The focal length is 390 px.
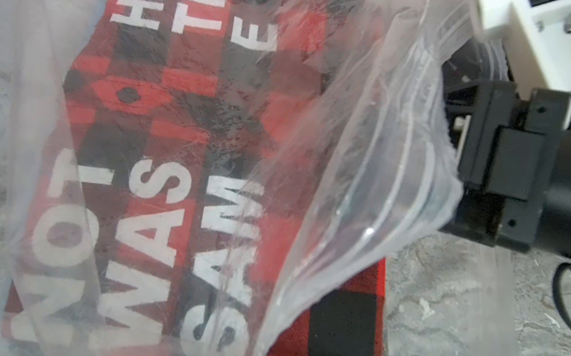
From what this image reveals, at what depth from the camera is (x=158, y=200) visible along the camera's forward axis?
0.270m

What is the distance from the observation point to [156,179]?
0.276 m

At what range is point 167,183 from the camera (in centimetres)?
27.5

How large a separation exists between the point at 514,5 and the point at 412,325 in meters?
0.203

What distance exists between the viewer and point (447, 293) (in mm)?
310

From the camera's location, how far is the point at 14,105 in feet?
0.940

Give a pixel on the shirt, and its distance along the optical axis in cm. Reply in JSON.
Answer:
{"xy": [184, 165], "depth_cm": 28.1}

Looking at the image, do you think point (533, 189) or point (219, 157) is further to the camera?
point (219, 157)

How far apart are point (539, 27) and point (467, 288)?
19.0cm

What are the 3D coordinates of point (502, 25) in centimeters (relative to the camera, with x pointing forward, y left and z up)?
(19.8, -10.4, 7.0)

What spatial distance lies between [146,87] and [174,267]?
137 mm

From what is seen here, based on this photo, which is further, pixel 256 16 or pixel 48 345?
pixel 256 16

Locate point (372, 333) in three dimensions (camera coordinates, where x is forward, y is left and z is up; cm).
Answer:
(25.1, -5.1, -8.9)

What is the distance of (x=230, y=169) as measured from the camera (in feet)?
0.929

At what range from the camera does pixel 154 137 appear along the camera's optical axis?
11.28 inches

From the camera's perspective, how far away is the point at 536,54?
0.190 metres

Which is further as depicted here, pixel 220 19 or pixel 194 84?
pixel 220 19

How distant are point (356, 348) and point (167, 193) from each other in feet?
0.507
